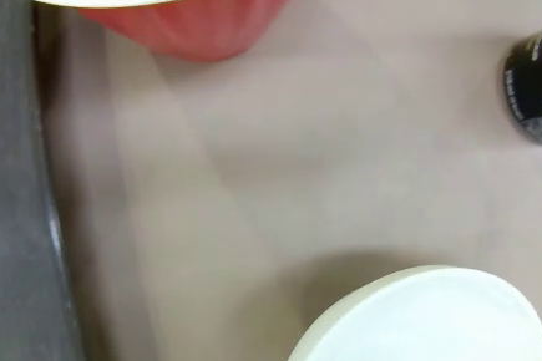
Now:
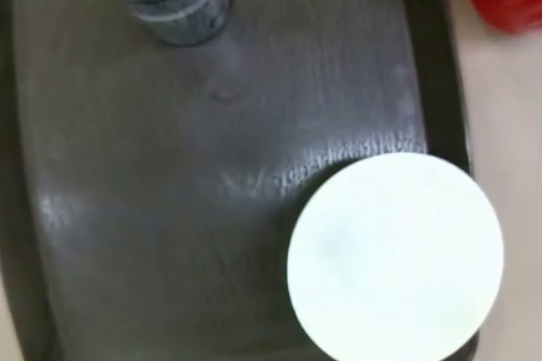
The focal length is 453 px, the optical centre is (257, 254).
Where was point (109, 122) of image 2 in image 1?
out of view
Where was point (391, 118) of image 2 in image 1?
[6, 230]
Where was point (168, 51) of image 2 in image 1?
out of view
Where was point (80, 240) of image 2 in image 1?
out of view
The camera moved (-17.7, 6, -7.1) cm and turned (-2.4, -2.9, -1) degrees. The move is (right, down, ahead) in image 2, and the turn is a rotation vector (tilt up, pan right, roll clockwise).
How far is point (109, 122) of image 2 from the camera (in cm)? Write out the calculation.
In image 1: out of view, so can't triangulate
Depth by eye ≈ 25.5 cm
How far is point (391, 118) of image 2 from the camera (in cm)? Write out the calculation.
In image 1: (6, 230)
Lens distortion: too large to triangulate
Depth by eye ≈ 24.9 cm
